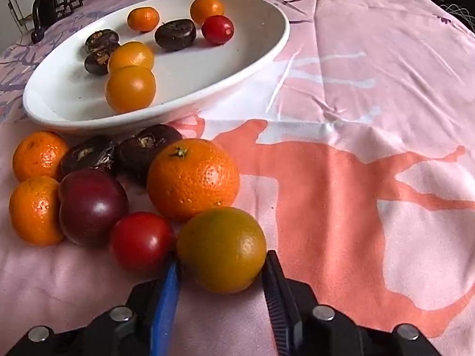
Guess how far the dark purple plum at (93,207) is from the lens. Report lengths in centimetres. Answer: roughly 12.7 cm
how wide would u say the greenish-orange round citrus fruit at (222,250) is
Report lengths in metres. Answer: roughly 0.034 m
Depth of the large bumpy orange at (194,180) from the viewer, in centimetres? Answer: roughly 12.4 cm
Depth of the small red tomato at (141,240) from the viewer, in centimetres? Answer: roughly 11.8 cm
